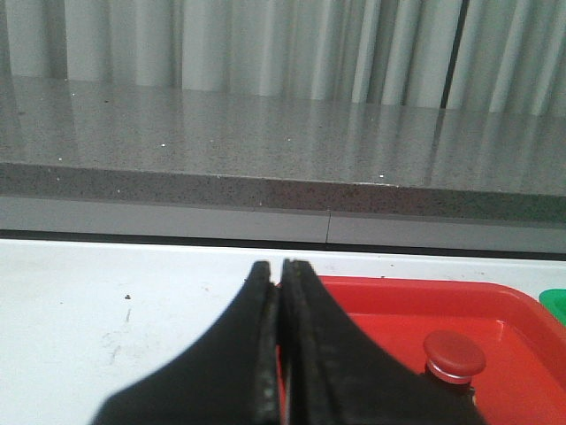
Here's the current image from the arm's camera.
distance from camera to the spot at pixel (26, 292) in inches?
Approx. 17.0 in
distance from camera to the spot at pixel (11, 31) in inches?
Approx. 39.8 in
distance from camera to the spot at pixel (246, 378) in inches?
Approx. 2.6 in
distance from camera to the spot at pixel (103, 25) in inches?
Approx. 40.8 in
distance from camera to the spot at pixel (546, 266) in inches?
Approx. 22.5 in
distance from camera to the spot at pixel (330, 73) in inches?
Approx. 44.4 in
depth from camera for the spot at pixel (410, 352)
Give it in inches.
Approx. 15.3 in
